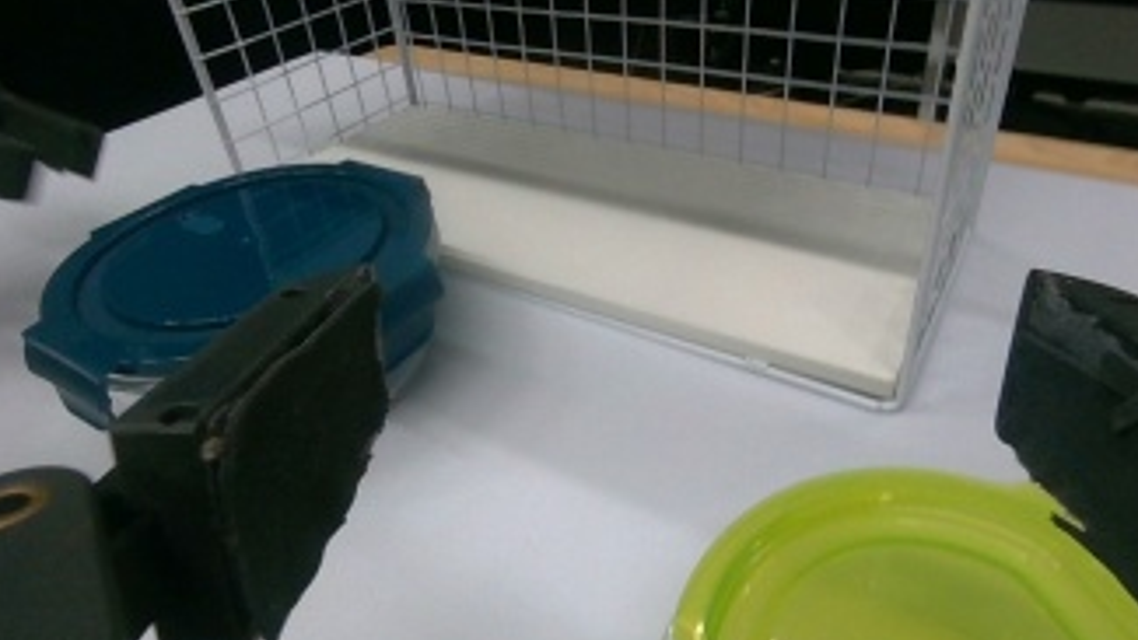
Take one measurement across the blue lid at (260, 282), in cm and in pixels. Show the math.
Physical size ≈ 14.3 cm
Edges: (34, 327), (433, 249)
Apparent size = √((433 - 34)² + (327 - 249)²) = 407 px
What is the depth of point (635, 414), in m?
0.308
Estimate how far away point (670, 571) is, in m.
0.247
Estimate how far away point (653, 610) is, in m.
0.236
